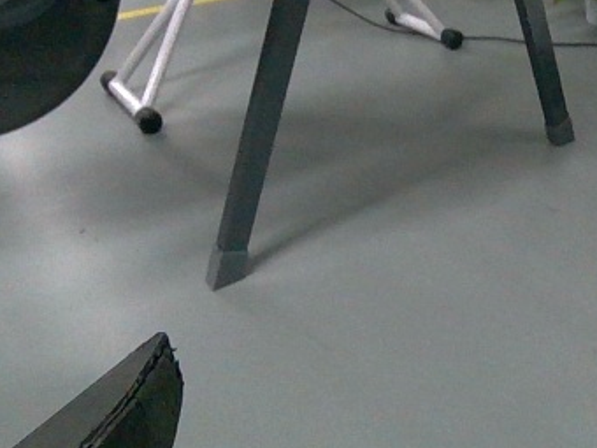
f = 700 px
**From where this photo was taken, how far away is the spot at pixel column 172, row 378?**
10.2 centimetres from the camera.

**From where this photo was taken, how far away is the spot at pixel column 143, row 441?**
9.1 centimetres from the camera.

**From where this photo was taken, how far away is the spot at pixel column 225, row 280?**
97.4 centimetres from the camera.

